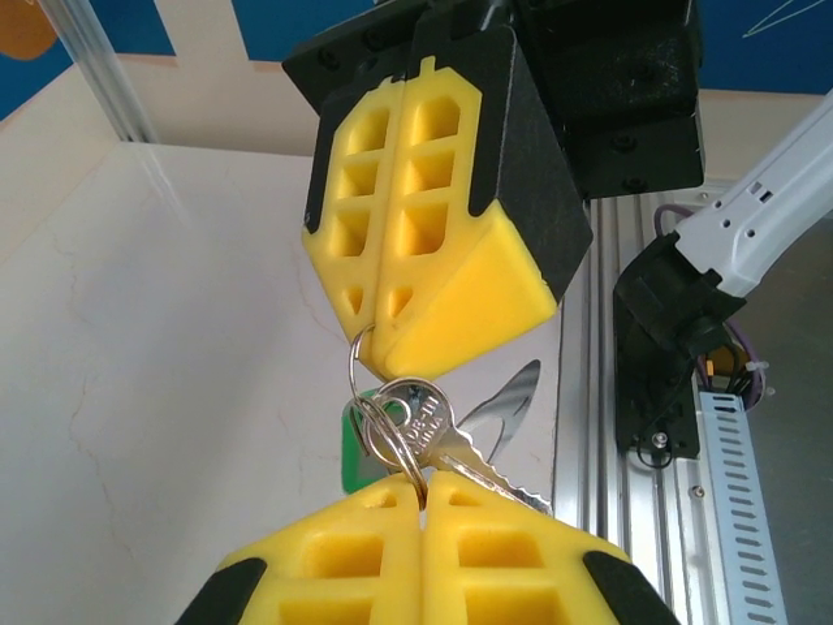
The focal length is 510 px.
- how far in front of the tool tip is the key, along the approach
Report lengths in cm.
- 1.7 centimeters
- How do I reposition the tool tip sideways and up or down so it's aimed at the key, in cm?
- 0.1 centimeters right and 0.3 centimeters up
